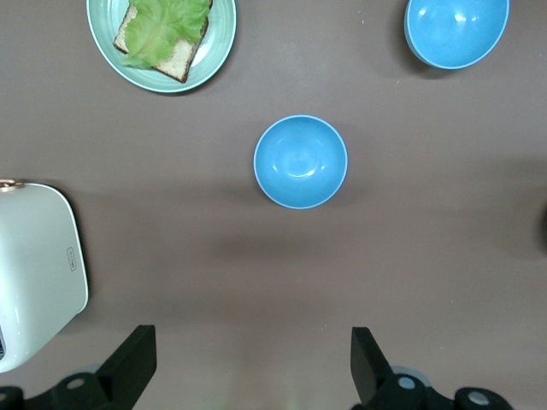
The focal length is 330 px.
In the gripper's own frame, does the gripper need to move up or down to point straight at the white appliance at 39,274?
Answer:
down
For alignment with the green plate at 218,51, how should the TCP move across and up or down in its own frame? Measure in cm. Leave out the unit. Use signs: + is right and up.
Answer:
[-7.3, 25.9]
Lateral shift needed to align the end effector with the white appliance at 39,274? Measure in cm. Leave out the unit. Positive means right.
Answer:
-30.9
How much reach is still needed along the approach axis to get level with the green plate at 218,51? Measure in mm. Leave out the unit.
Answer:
332
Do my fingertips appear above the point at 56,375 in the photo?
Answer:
yes
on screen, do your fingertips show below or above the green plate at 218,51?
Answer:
below
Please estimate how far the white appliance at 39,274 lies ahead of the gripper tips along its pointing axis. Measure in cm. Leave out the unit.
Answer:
27.4
